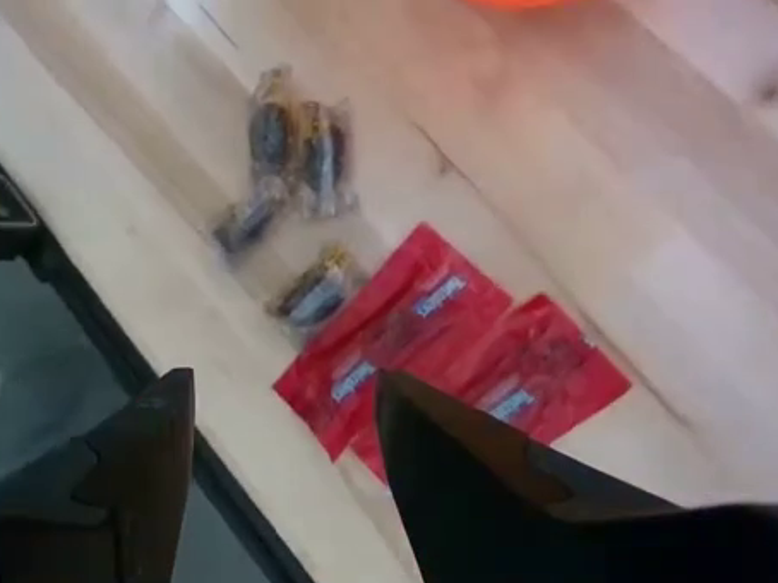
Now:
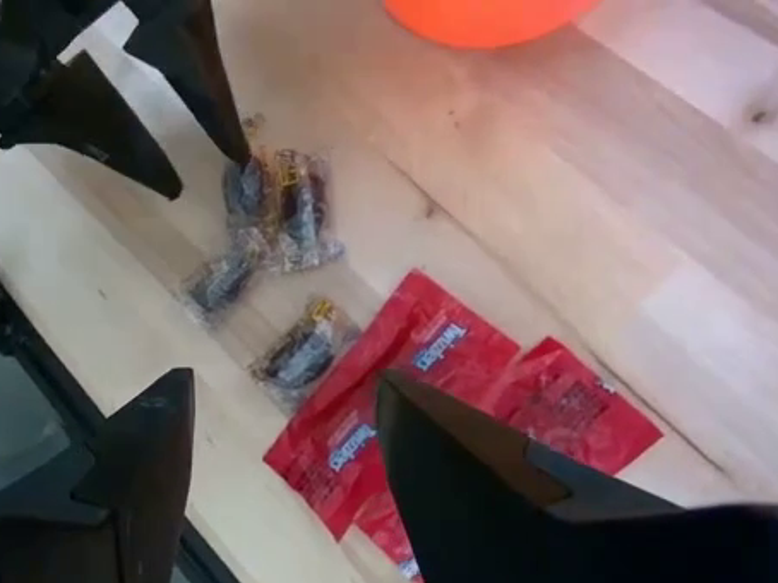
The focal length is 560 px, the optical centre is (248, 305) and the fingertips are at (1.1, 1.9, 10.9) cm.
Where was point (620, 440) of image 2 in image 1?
[595, 390]
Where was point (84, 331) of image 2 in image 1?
[115, 264]
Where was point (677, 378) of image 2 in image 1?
[655, 338]
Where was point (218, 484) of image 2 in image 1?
[231, 407]
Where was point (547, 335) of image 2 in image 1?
[540, 291]
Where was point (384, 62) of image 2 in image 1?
[411, 18]
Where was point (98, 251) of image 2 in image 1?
[130, 189]
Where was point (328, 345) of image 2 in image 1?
[338, 289]
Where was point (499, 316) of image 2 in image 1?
[497, 271]
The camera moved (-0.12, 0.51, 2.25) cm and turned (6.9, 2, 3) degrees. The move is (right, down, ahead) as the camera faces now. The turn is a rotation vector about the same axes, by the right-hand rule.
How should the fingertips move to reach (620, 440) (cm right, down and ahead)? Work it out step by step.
Match in image 1: (595, 390)
Lens distortion: small
Corrected for the turn = (595, 390) rotated by (-6.9, -2, -3) degrees = (582, 440)
Shift in x = 582 − 620 = -38 px
Pixels from centre = 582 − 248 = 334 px
Depth = (focal length × move right − pixels from centre × move ahead) ÷ shift = (560 × (-0.12) − 334 × 2.25) ÷ (-38) = (-67.2 − 751.5) ÷ (-38) = -818.7 ÷ (-38) = 21.5 cm
Right of the camera ≈ 14.4 cm
Down from the camera ≈ 5.3 cm
From the fingertips = (right, down, depth) − fingertips = (14.4, 5.3, 21.5) − (1.1, 1.9, 10.9) = (13.3, 3.4, 10.6) cm
If I closed now, would that point be between the fingertips? no
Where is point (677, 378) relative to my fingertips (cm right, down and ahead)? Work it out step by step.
Match in image 1: (655, 338)
Lens distortion: small
Corrected for the turn = (655, 338) rotated by (-6.9, -2, -3) degrees = (633, 384)
Shift in x = 633 − 677 = -44 px
Pixels from centre = 633 − 248 = 385 px
Depth = (focal length × move right − pixels from centre × move ahead) ÷ shift = (560 × (-0.12) − 385 × 2.25) ÷ (-44) = (-67.2 − 866.25) ÷ (-44) = -933.45 ÷ (-44) = 21.2 cm
Right of the camera ≈ 16.5 cm
Down from the camera ≈ 2.8 cm
From the fingertips = (right, down, depth) − fingertips = (16.5, 2.8, 21.2) − (1.1, 1.9, 10.9) = (15.4, 0.9, 10.3) cm
If I closed now, would that point be between the fingertips? no
